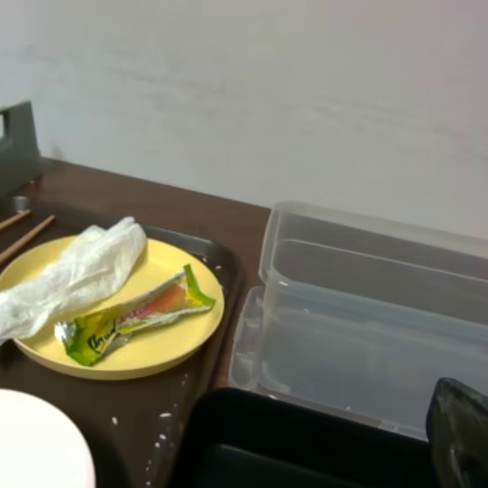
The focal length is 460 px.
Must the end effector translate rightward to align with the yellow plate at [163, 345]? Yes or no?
No.
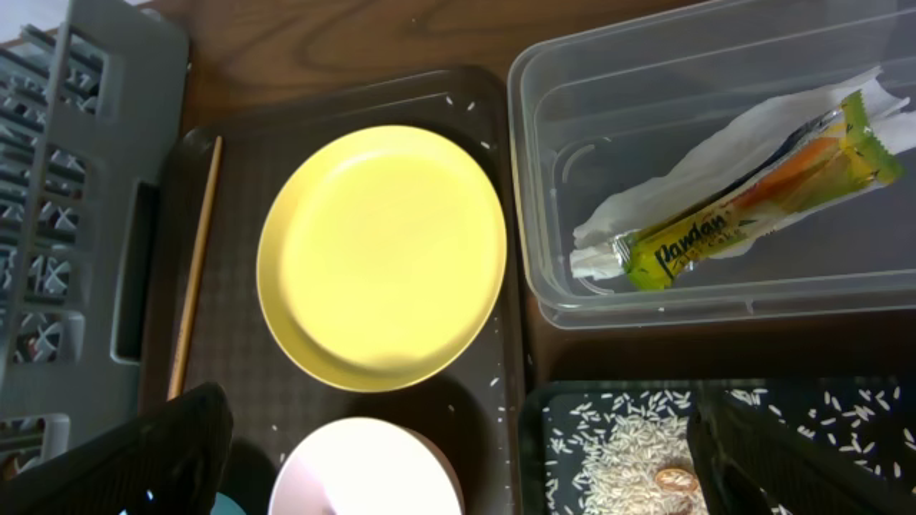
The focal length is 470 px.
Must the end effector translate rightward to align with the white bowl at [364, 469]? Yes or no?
No.
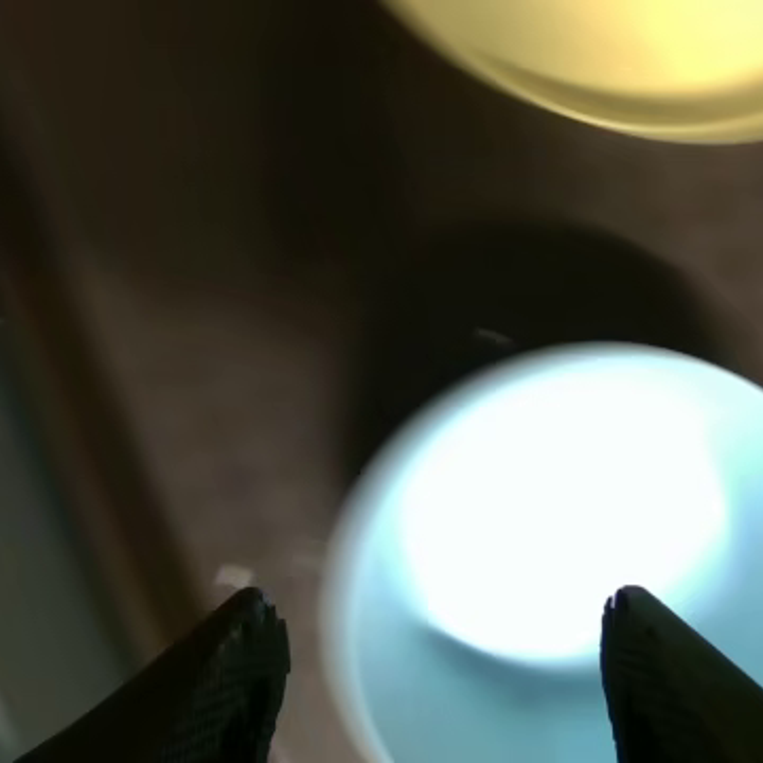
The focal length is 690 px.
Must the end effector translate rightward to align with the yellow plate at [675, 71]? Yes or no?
Yes.
